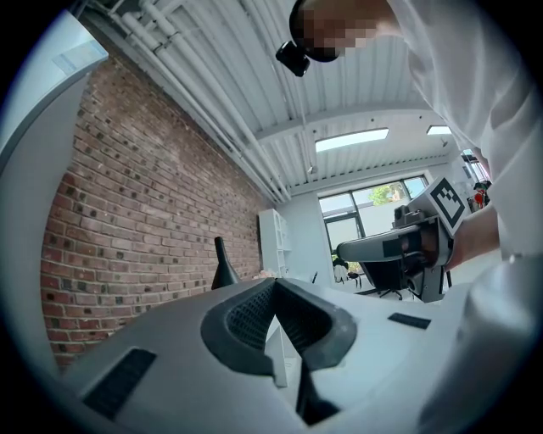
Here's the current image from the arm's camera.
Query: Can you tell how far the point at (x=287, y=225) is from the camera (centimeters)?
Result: about 285.9 centimeters
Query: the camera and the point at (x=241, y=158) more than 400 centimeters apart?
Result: no
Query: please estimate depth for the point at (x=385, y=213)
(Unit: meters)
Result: about 2.777 meters
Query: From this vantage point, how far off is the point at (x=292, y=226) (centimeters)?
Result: about 307.9 centimeters
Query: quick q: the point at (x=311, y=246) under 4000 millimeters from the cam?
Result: yes
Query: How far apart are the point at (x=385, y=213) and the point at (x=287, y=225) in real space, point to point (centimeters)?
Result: about 267.4 centimeters
